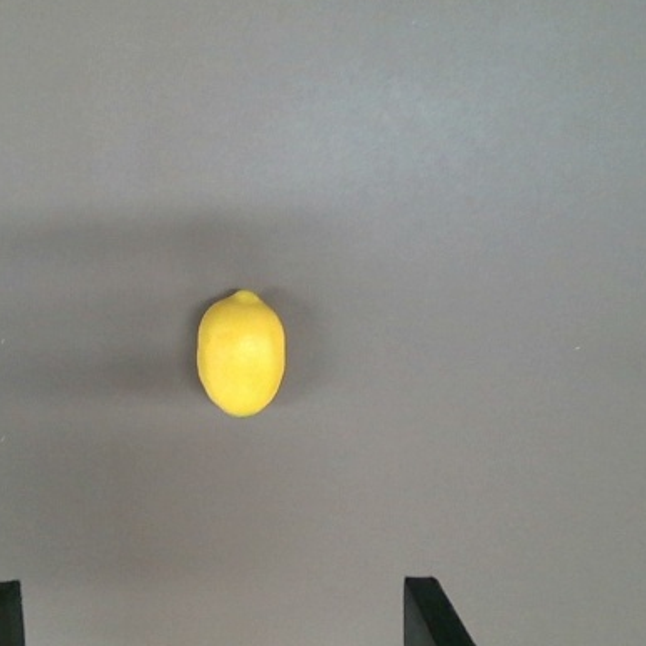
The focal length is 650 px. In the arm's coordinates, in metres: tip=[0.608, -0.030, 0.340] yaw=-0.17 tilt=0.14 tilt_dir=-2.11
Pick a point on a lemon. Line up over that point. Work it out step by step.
Lemon: at (242, 334)
Where the gripper would land: (257, 341)
Error right in the image ≈ -0.009 m
Error up in the image ≈ 0.005 m
Image right, in the arm's axes = (cos(yaw), sin(yaw)) = (cos(-0.17), sin(-0.17)) = (0.986, -0.169)
Image up, in the arm's axes = (-sin(yaw), cos(yaw)) = (0.169, 0.986)
Move = error right × image right + error up × image up = -0.009 × (0.986, -0.169) + 0.005 × (0.169, 0.986) = (-0.008, 0.006) m
Goal = tip + move = (0.608, -0.030) + (-0.008, 0.006) = (0.600, -0.024) m
Distance to move = √((-0.008)² + 0.006²) = 0.010 m
Lined up to begin with (within 0.02 m)? 0.010 < 0.02, so yes
